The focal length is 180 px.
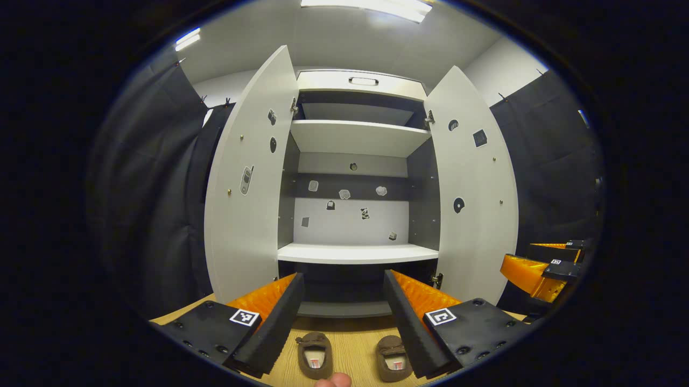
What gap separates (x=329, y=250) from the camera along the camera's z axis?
0.74 m

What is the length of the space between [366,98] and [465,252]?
2.677 feet

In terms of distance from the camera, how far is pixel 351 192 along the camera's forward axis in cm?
101.6

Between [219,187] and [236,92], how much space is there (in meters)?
1.83

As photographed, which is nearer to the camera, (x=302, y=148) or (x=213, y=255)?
(x=213, y=255)

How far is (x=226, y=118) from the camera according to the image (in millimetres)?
1164

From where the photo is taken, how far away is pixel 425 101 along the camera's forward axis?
61.2cm

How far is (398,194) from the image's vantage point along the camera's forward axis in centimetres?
102.6

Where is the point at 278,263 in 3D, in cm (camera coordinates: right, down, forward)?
(-24.0, 27.5, 54.9)

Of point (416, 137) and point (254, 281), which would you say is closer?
point (254, 281)

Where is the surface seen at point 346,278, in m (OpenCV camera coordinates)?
(0.012, 0.543, 0.910)

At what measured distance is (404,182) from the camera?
3.392 ft

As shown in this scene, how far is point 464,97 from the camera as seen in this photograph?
0.33 m

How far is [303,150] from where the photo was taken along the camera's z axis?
38.63 inches

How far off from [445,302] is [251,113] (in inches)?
18.09

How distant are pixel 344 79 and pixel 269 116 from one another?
1.676 feet

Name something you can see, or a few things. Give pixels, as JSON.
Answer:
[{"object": "white shoe cabinet", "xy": [355, 252]}]

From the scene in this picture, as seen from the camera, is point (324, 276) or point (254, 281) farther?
point (324, 276)
